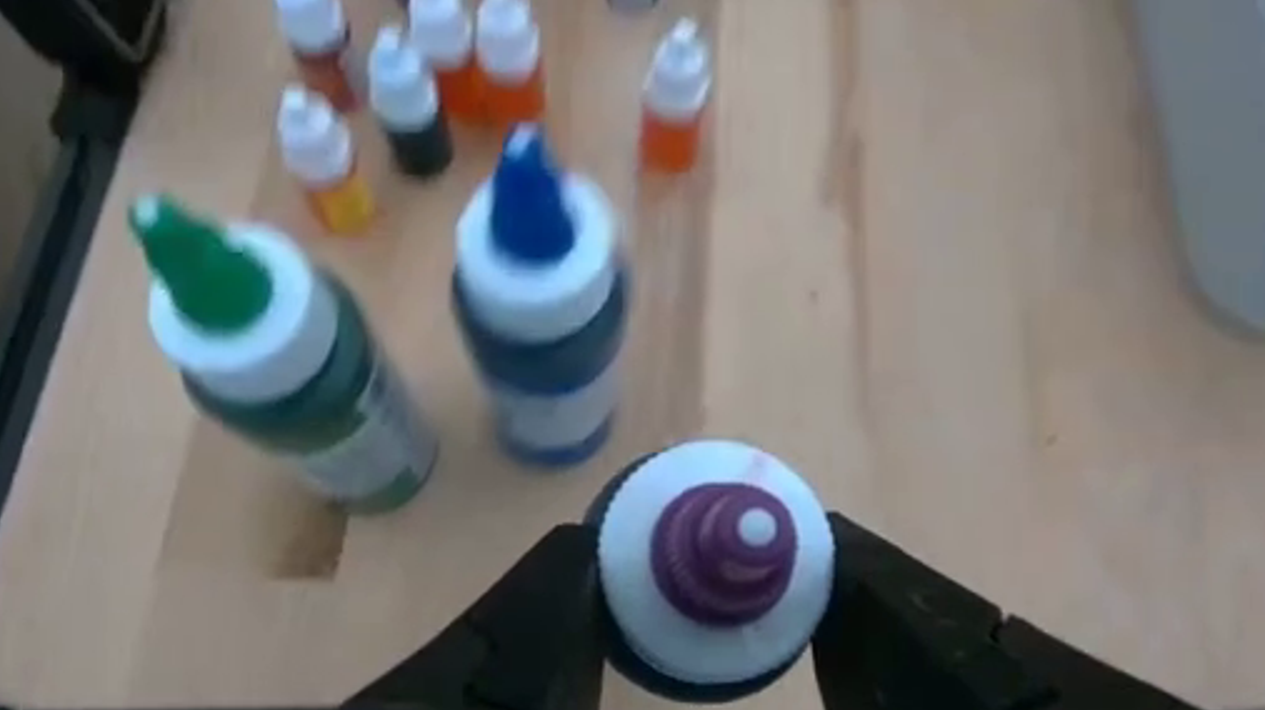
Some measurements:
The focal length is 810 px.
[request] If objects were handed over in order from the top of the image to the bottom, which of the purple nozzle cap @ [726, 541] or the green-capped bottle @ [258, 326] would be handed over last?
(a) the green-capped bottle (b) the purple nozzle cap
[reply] (b)
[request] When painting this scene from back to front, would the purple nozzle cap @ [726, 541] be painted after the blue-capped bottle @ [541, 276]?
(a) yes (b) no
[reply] (a)
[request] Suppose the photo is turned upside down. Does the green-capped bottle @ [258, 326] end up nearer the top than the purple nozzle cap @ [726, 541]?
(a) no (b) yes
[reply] (a)
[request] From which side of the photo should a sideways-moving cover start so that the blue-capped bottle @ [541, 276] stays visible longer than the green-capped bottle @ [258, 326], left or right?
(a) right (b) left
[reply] (b)
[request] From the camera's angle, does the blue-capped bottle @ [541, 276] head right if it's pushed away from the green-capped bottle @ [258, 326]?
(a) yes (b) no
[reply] (a)
